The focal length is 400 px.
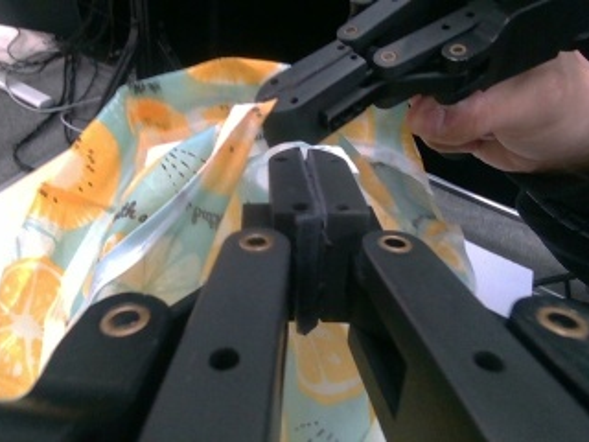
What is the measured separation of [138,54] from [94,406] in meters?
1.622

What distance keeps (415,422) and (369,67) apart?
13.8 centimetres

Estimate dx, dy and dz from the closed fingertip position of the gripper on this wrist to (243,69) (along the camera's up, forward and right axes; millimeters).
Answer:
(66, 77, -23)

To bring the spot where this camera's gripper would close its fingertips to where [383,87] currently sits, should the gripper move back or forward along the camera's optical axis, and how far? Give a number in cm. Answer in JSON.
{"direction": "forward", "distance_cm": 4.9}

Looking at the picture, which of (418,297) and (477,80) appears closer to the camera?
(418,297)

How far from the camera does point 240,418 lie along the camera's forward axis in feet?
0.150

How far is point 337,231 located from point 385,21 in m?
0.116

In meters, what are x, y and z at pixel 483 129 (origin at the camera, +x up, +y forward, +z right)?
(0.043, 0.190, 0.088)

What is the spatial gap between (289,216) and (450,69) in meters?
0.103

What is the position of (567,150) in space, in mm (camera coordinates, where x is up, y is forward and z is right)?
(37, 213, 142)

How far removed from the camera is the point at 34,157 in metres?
1.307

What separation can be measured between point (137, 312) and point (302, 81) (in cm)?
12.1

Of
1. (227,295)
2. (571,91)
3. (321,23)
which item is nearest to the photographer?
(227,295)

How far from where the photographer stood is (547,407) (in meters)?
0.048

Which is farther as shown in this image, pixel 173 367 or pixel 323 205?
pixel 323 205

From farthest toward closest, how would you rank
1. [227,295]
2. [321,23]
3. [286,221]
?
[321,23]
[286,221]
[227,295]

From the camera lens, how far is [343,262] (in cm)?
9.0

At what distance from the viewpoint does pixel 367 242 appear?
0.082 metres

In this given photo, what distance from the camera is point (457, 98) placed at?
0.161m

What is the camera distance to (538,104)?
0.616ft

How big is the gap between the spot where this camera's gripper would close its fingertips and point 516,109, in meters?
0.137

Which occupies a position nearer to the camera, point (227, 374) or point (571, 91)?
point (227, 374)

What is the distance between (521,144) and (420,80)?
0.291ft

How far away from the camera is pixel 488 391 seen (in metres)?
0.050

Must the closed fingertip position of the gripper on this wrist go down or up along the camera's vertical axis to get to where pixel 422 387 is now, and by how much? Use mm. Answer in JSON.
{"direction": "down", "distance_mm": 29}

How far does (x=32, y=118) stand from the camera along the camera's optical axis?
1431 millimetres

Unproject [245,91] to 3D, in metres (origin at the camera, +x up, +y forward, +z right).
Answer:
(0.061, 0.188, -0.023)
